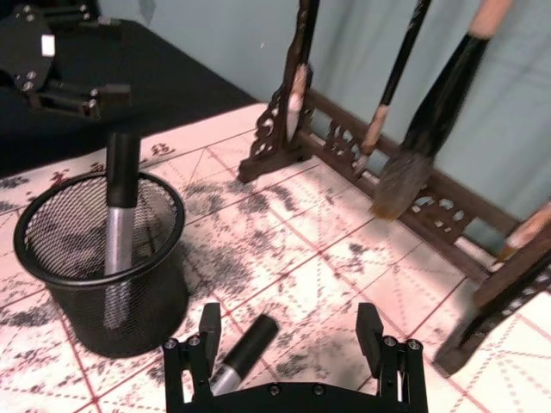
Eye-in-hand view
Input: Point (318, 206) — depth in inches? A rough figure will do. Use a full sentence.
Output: Point (318, 206) has a depth from the camera of 14 inches.
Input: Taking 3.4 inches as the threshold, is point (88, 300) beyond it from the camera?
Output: Yes
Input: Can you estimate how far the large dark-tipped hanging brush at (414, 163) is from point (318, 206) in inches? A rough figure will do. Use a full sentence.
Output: A string stretched from point (318, 206) to the large dark-tipped hanging brush at (414, 163) would measure 6 inches.
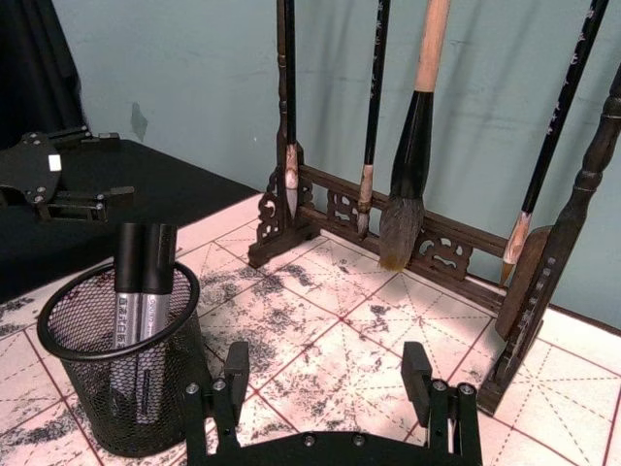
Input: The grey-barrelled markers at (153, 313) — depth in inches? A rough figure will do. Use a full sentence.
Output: The grey-barrelled markers at (153, 313) has a depth from the camera of 10 inches.
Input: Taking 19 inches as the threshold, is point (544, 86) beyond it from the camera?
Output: No
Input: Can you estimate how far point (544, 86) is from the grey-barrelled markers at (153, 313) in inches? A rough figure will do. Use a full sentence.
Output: A string stretched from the grey-barrelled markers at (153, 313) to point (544, 86) would measure 13 inches.
